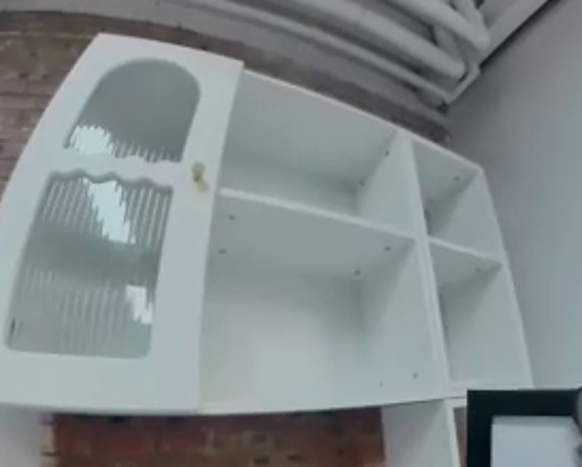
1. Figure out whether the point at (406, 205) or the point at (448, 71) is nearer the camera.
The point at (406, 205)
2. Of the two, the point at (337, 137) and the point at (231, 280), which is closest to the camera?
The point at (231, 280)
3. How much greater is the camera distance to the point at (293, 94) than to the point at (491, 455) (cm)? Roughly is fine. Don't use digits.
Sixty centimetres
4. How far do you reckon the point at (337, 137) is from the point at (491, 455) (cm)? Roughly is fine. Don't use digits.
Seventy-nine centimetres
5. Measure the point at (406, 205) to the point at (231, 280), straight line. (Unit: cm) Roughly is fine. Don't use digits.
Forty-one centimetres
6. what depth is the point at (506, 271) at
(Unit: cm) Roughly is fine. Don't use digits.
Sixty-nine centimetres
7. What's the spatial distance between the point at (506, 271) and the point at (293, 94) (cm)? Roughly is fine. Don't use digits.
Sixty-seven centimetres
